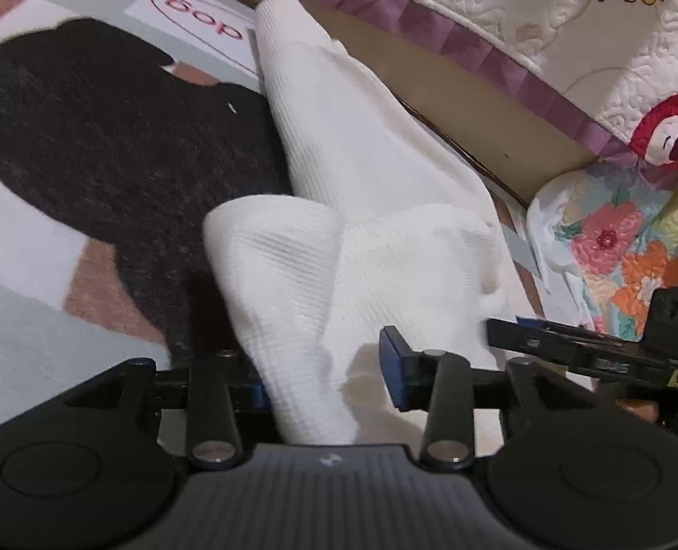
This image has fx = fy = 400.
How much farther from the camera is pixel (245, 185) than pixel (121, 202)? about 6.1 cm
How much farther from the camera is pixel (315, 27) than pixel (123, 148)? about 12.9 cm
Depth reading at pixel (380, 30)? about 41.0 cm
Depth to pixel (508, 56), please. about 42.5 cm
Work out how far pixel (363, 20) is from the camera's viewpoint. about 39.5 cm
